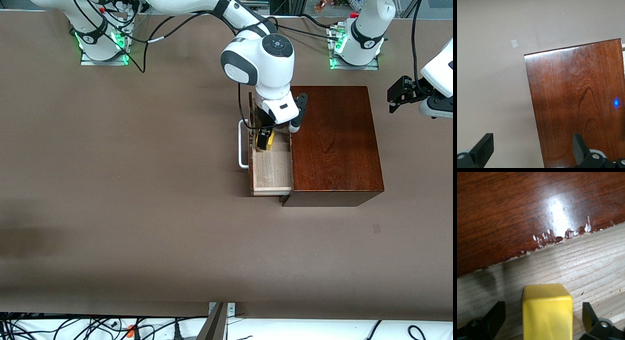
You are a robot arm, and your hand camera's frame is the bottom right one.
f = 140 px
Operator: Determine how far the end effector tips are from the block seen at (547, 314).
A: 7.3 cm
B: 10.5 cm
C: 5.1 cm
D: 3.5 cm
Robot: D
